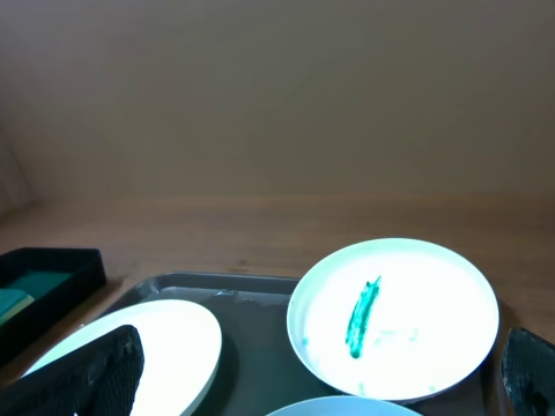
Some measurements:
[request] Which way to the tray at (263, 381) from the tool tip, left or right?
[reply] Left.
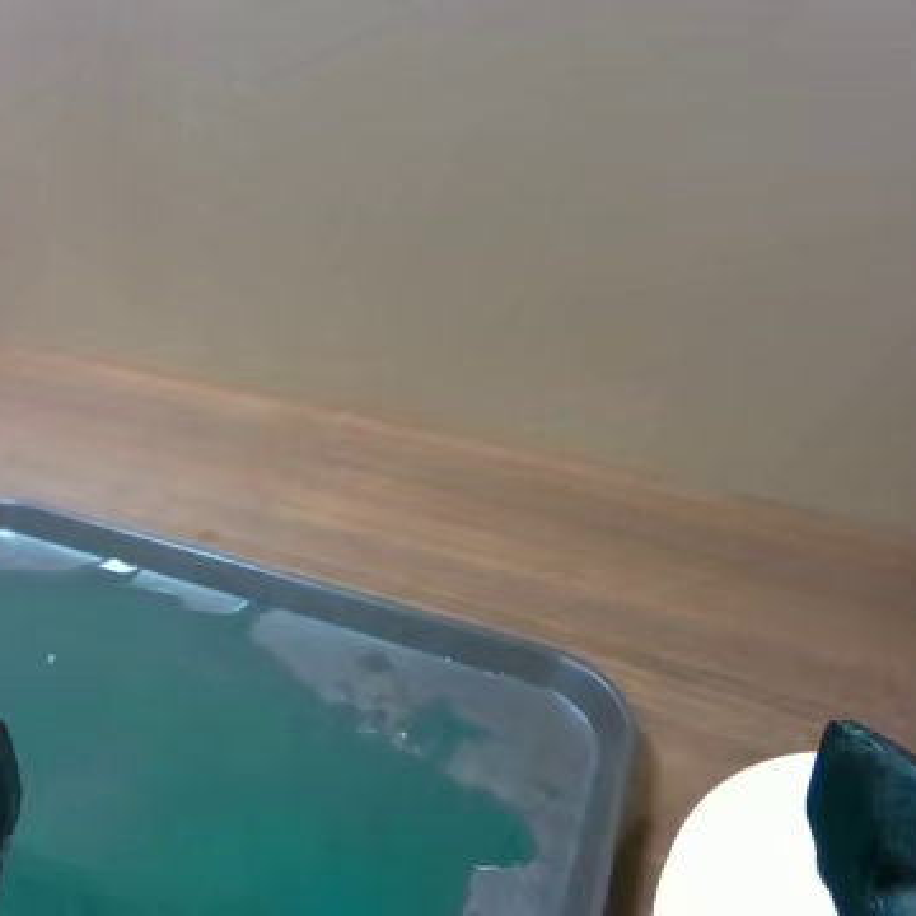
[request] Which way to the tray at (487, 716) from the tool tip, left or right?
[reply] Right.
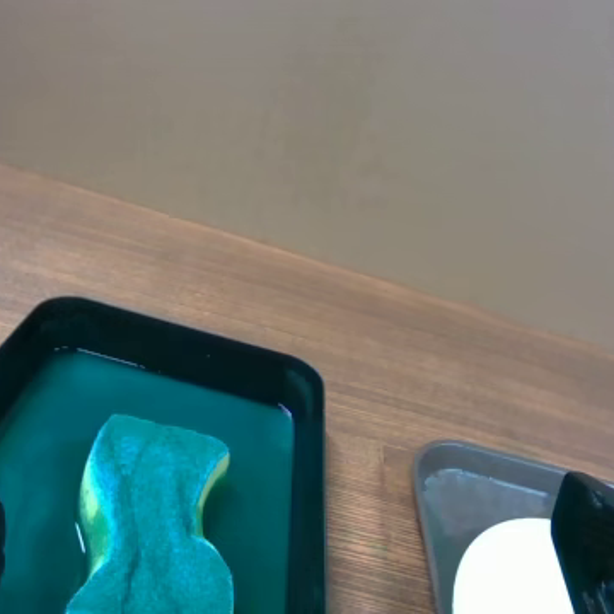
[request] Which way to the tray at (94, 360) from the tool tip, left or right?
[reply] Left.
